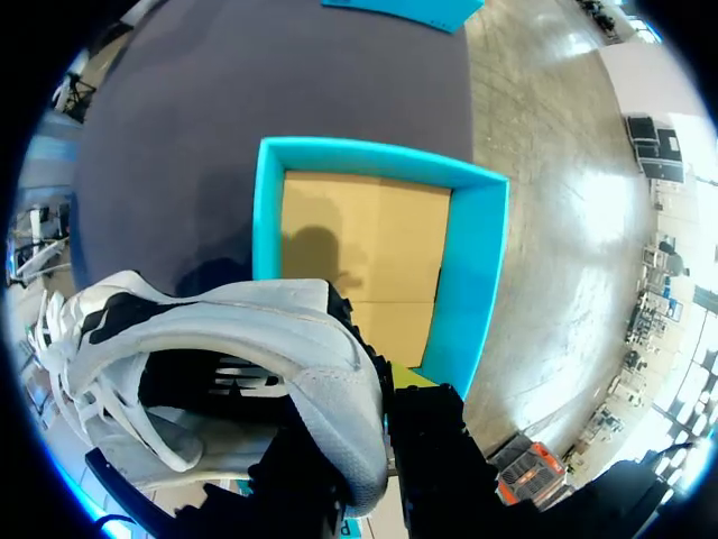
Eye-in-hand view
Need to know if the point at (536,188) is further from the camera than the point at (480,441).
No
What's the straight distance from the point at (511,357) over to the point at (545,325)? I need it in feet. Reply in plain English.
The point at (511,357) and the point at (545,325) sit about 1.6 feet from each other.
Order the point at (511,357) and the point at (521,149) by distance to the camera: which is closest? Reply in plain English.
Of the two, the point at (511,357) and the point at (521,149), the one nearest the camera is the point at (521,149).
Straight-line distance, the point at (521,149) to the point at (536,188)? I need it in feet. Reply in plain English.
Taking depth into account, the point at (521,149) and the point at (536,188) are 1.0 feet apart.
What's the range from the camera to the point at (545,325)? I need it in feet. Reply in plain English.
From the lens, the point at (545,325) is about 5.9 feet away.
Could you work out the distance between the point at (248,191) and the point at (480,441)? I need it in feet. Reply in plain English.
As the crow flies, the point at (248,191) to the point at (480,441) is 10.1 feet.
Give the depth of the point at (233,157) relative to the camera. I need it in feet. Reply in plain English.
The range from the camera to the point at (233,157) is 1.0 feet.
